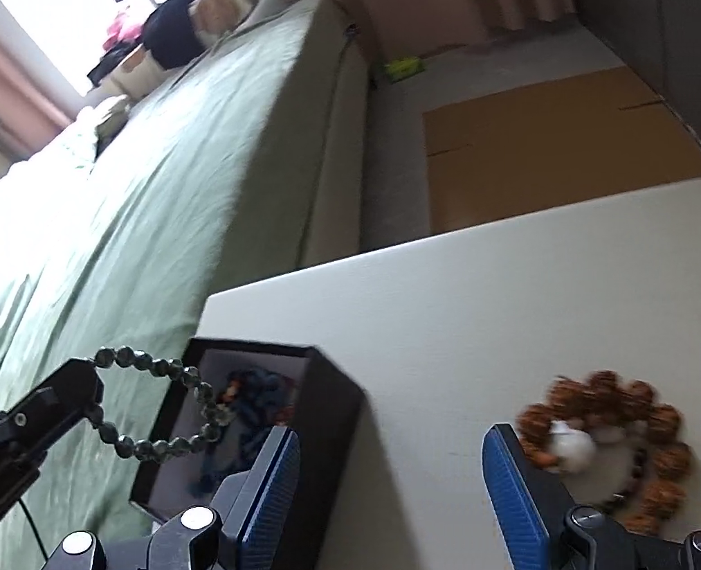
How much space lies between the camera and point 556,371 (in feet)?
0.64

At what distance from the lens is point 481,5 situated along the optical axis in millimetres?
1179

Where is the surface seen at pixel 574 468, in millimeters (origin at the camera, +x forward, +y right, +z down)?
(149, 93, 76)

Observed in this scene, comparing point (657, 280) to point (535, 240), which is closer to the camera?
point (657, 280)

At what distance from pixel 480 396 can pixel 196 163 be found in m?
0.58

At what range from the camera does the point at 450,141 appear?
107.7 centimetres

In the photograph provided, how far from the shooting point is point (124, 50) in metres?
1.51

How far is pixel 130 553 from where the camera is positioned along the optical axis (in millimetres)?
64

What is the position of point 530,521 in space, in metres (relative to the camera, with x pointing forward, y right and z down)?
(0.066, 0.033, 0.044)

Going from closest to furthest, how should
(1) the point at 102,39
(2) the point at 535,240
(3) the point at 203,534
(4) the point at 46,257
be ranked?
1. (3) the point at 203,534
2. (2) the point at 535,240
3. (4) the point at 46,257
4. (1) the point at 102,39

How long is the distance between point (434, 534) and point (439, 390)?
0.08m

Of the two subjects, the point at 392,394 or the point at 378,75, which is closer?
the point at 392,394

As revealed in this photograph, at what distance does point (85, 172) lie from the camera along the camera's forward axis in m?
1.20

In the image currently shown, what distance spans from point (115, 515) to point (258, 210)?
1.286 feet

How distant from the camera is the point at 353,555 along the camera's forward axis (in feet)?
0.61

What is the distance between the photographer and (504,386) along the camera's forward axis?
20.5cm

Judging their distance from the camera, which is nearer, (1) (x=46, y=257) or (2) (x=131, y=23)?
(1) (x=46, y=257)

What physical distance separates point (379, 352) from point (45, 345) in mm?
605

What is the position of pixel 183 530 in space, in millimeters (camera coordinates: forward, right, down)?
(70, -34, 47)

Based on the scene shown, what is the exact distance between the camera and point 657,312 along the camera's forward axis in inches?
7.10

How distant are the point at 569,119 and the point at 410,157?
437mm

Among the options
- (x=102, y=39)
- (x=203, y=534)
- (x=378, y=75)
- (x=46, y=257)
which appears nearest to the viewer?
(x=203, y=534)

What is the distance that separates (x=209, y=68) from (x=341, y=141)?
575 mm
